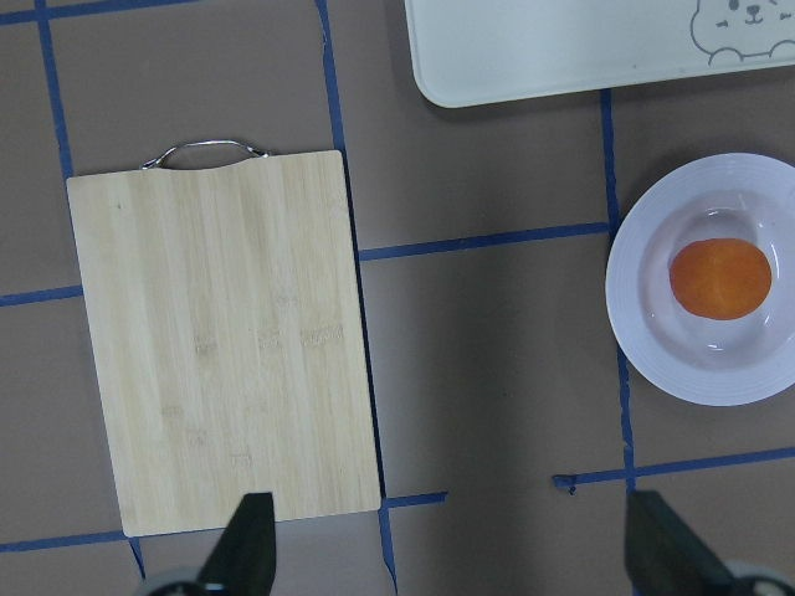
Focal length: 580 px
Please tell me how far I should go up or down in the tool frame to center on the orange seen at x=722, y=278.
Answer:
up 4.0 cm
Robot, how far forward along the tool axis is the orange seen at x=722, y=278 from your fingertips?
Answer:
31.6 cm
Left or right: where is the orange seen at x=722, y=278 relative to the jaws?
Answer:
right
